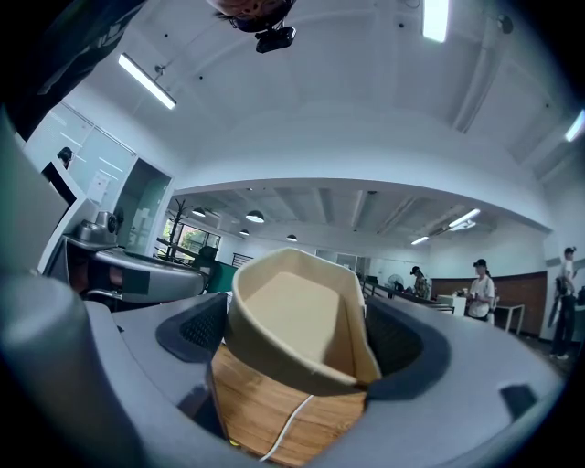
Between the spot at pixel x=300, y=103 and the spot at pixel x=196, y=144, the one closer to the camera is the spot at pixel x=300, y=103.
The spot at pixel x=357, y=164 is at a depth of 5 feet.
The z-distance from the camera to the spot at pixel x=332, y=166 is 5 feet.
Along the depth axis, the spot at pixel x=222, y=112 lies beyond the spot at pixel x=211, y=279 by 2 feet.
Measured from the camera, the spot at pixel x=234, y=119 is 7 feet away.
